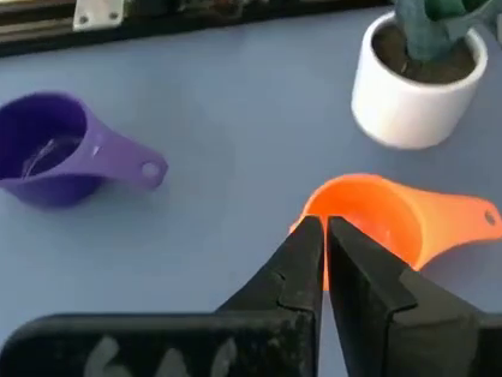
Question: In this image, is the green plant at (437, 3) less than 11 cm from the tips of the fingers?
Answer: no

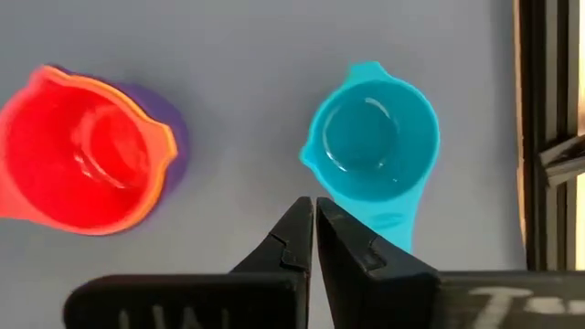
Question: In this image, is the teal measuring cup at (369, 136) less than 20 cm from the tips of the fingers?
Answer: yes

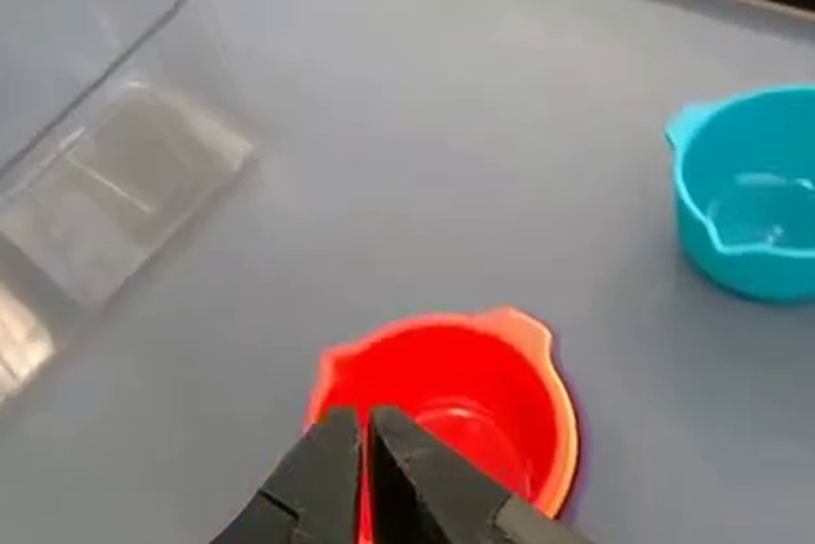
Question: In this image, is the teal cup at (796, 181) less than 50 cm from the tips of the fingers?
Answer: yes

